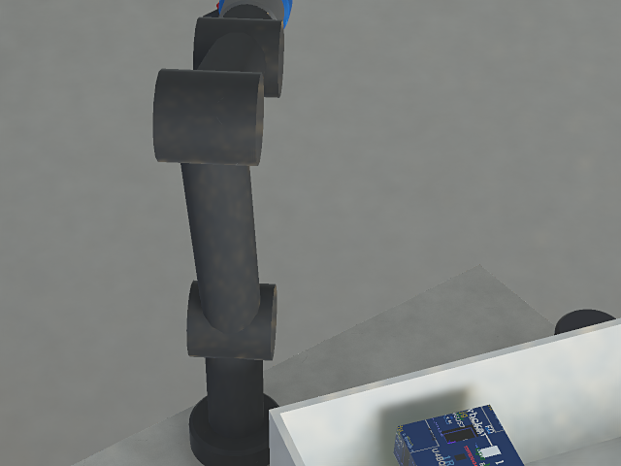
please estimate depth for the surface at (x=259, y=245)
Measure in feet.
about 10.8 ft
please estimate depth for the surface at (x=249, y=378)
Measure in feet.
about 5.1 ft
please estimate depth for the surface at (x=302, y=449)
Measure in feet.
about 4.8 ft
please estimate depth for the surface at (x=555, y=314)
Measure in feet.
about 10.2 ft
please estimate depth for the surface at (x=331, y=238)
Measure in feet.
about 10.8 ft
